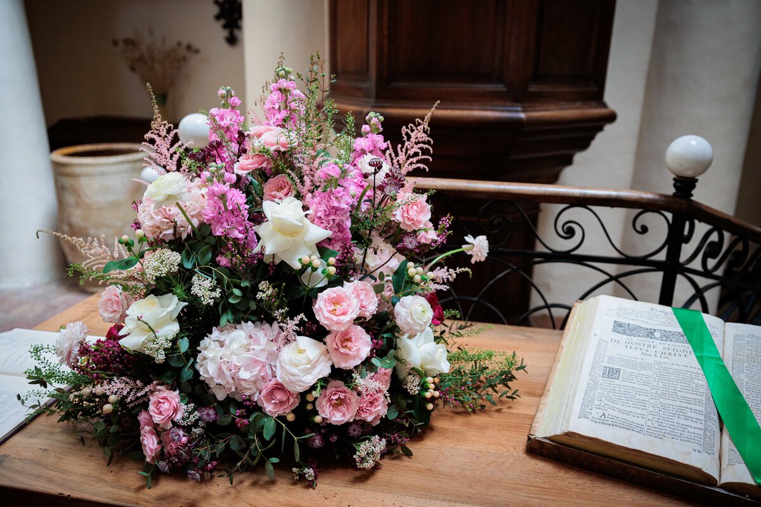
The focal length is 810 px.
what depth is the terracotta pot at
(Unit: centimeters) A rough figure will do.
307 centimeters.
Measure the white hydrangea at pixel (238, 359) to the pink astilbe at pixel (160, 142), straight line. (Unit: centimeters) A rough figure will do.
31 centimeters.
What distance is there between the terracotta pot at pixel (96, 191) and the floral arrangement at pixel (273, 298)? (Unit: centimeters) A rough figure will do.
224 centimeters.
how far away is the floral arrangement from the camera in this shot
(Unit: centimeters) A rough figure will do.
105 centimeters.
